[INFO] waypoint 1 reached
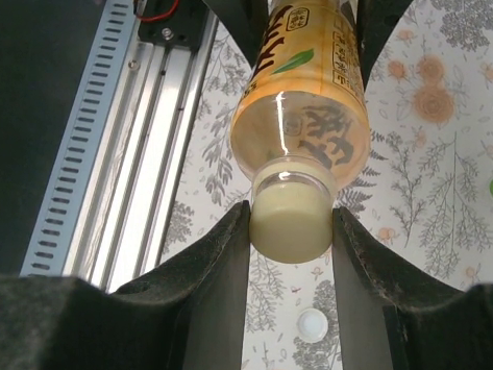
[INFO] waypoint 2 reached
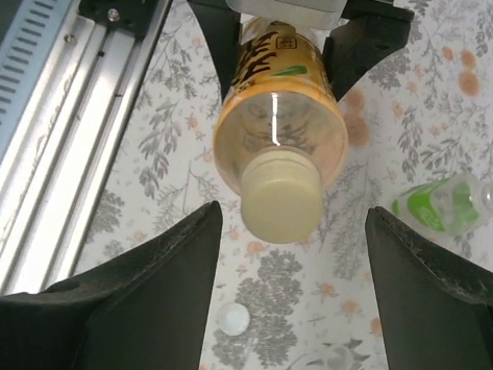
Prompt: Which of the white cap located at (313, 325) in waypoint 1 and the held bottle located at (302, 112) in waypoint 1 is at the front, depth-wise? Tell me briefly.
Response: the held bottle

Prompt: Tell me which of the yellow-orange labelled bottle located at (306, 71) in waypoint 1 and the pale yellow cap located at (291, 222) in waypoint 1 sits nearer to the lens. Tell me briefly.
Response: Looks like the pale yellow cap.

